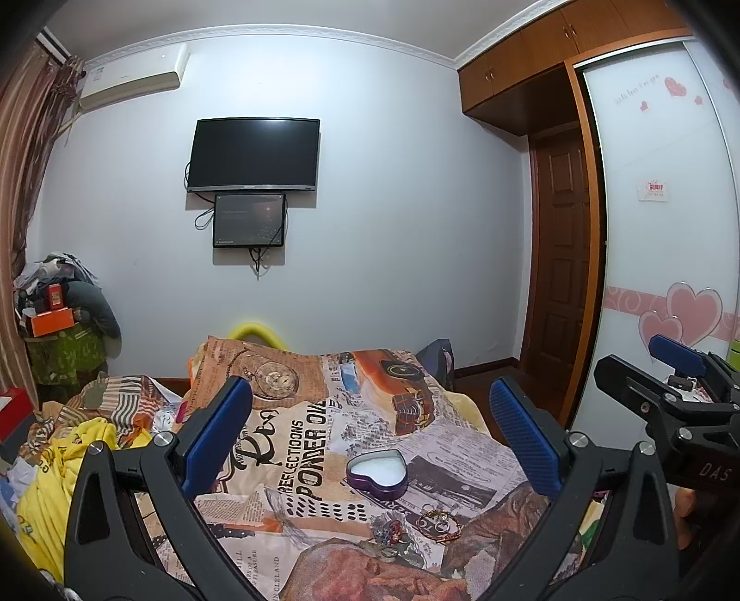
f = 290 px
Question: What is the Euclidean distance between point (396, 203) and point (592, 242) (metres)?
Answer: ~1.13 m

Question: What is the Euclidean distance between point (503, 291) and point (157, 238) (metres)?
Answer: ~2.40 m

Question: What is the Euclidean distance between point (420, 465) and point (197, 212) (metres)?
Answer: ~1.54 m

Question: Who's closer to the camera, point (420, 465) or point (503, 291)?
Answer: point (420, 465)

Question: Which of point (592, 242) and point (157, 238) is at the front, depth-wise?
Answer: point (592, 242)

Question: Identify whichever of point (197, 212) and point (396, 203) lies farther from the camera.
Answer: point (396, 203)

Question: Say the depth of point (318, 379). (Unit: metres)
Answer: ~0.87 m

